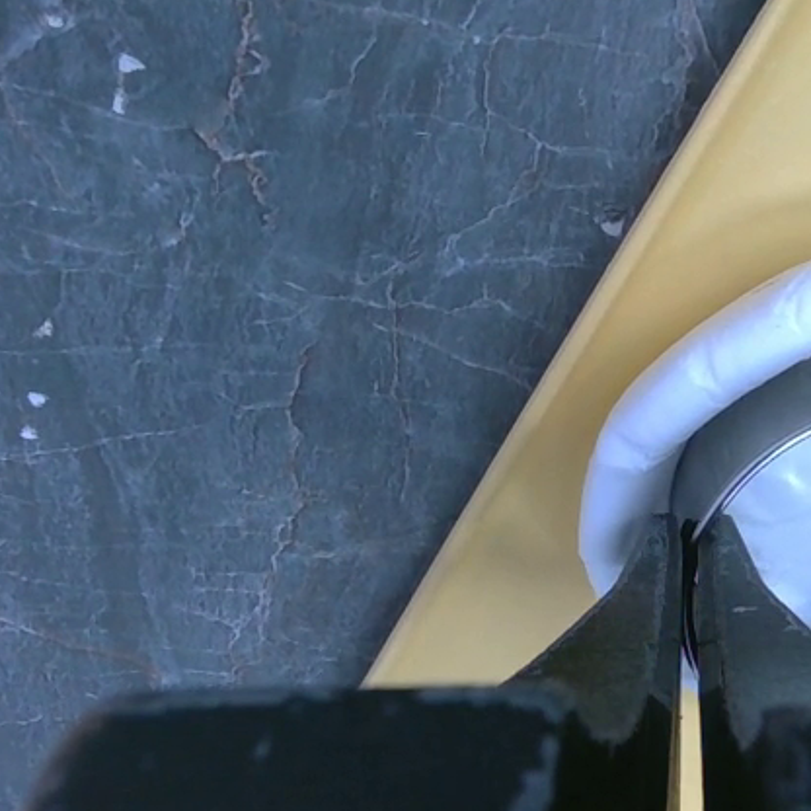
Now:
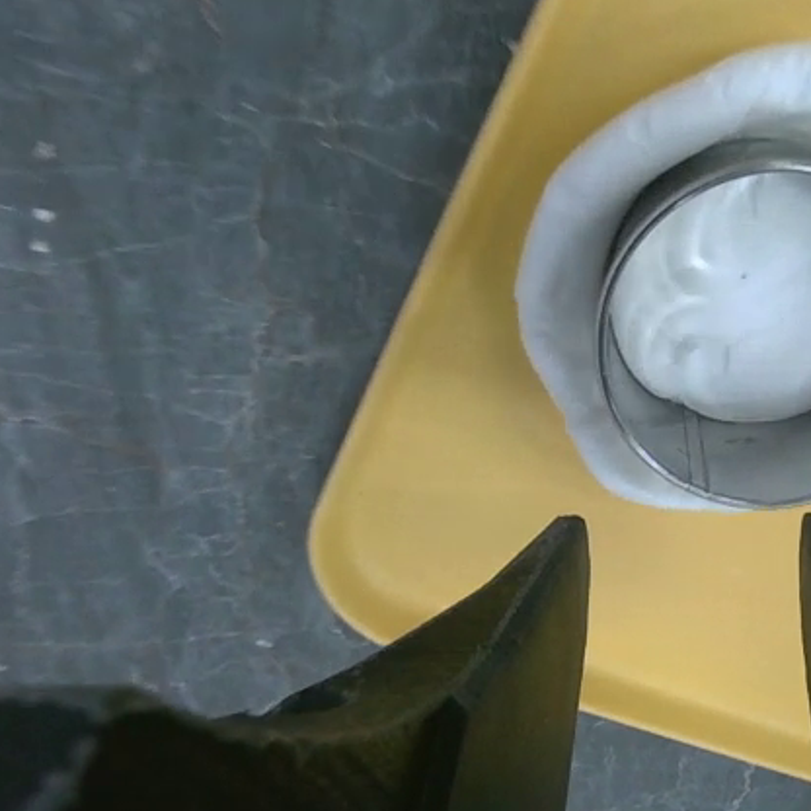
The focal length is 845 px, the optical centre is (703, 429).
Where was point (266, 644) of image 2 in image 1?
out of view
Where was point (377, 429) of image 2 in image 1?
[411, 630]
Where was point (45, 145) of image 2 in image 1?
[47, 324]
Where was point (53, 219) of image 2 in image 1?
[47, 403]
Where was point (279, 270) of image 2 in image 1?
[313, 460]
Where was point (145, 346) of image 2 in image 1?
[145, 541]
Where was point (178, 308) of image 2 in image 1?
[189, 501]
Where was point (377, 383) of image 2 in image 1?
[417, 583]
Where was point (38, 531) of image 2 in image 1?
out of view
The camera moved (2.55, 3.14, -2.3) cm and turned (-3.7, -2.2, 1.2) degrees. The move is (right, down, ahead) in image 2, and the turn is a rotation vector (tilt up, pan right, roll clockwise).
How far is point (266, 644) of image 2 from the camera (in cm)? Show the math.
In image 1: out of view, so can't triangulate
Estimated depth ≈ 23.3 cm
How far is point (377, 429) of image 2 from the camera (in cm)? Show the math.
In image 1: (411, 630)
Lens distortion: small
With the camera's turn undone = (411, 630) rotated by (3.7, 2.2, -1.2) degrees = (454, 577)
Shift in y = 577 − 429 = 148 px
Pixels from centre = 577 − 429 = 148 px
Depth = (focal length × move down − pixels from centre × move ahead) / shift = (845 × 3.14 − 148 × (-2.3)) / 148 = (2653.3 − (-340.4)) / 148 = 2993.7 / 148 = 20.2 cm
